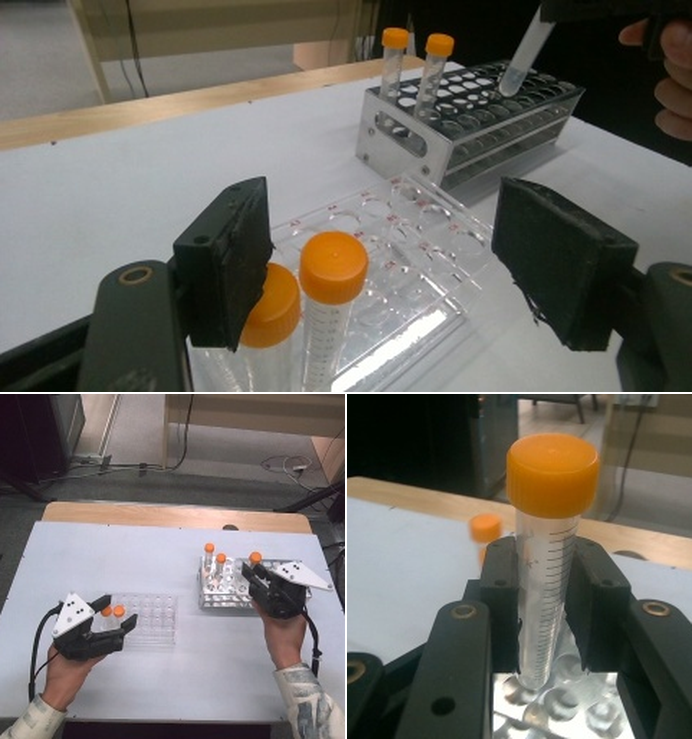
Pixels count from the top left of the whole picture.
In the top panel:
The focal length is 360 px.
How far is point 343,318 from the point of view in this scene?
116 mm

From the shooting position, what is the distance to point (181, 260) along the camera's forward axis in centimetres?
6.5

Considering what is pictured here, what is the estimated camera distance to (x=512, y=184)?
0.097 metres

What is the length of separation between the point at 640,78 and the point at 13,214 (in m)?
1.181

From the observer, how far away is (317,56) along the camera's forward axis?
6.511ft

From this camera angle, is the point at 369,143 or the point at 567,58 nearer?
the point at 369,143

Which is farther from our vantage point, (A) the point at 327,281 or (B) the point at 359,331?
(B) the point at 359,331

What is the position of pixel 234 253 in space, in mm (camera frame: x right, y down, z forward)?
(-22, 11, 70)

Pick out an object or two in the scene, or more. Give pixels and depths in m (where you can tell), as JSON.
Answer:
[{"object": "metal rack", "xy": [469, 123], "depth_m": 0.296}, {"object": "clear plastic rack", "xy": [413, 245]}]

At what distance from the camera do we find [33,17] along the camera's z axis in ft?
8.310

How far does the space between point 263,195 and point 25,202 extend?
11.29 inches

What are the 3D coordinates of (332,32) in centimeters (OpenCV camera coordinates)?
(-6.6, -79.5, 171.3)

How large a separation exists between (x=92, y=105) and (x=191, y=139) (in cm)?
174.0

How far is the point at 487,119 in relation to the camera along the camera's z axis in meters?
0.308

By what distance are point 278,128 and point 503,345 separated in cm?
29.9

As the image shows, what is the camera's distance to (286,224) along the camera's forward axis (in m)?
0.187

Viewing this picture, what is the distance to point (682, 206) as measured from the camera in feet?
1.197

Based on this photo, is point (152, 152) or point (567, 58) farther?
point (567, 58)
